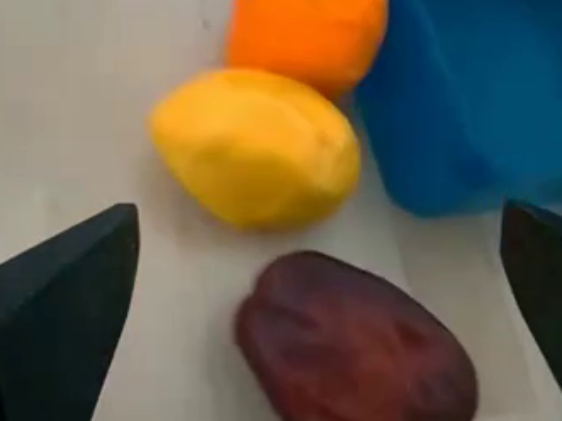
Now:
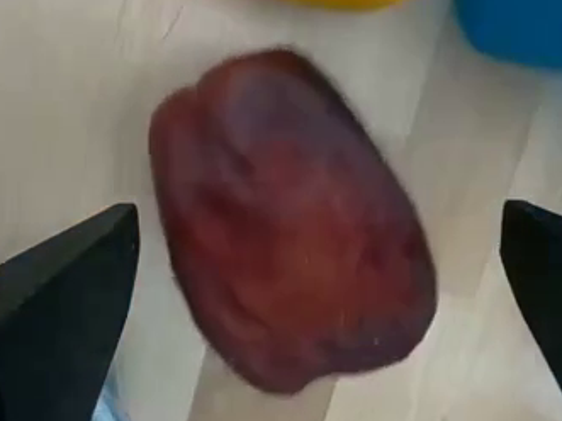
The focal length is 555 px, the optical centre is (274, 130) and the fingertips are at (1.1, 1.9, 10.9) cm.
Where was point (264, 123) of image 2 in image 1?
[304, 288]
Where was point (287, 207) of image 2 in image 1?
[344, 336]
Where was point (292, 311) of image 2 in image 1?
[375, 402]
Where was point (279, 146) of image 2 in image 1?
[320, 298]
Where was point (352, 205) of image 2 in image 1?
[384, 316]
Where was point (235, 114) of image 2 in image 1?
[285, 297]
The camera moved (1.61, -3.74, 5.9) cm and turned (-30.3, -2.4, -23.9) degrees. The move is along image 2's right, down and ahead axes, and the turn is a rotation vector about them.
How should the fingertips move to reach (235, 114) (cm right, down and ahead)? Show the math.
In image 1: (285, 297)
Lens distortion: small
Corrected for the turn = (285, 297) rotated by (30.3, 2.4, 23.9) degrees = (301, 0)
Shift in y = 0 − 114 = -114 px
Pixels from centre = 0 − 130 = -130 px
Depth = (focal length × move down − pixels from centre × move ahead) ÷ shift = (555 × (-3.74) − (-130) × 5.9) ÷ (-114) = (-2075.7 − (-767)) ÷ (-114) = -1308.7 ÷ (-114) = 11.5 cm
Right of the camera = (x − centre x) × depth ÷ focal length = (235 − 274) × 11.5 ÷ 555 = -0.8 cm
Down from the camera = (y − centre y) × depth ÷ focal length = (114 − 130) × 11.5 ÷ 555 = -0.3 cm
Offset = (right, down, depth) − fingertips = (-0.8, -0.3, 11.5) − (1.1, 1.9, 10.9) = (-1.9, -2.2, 0.6) cm
Is that point where the fingertips would close? no
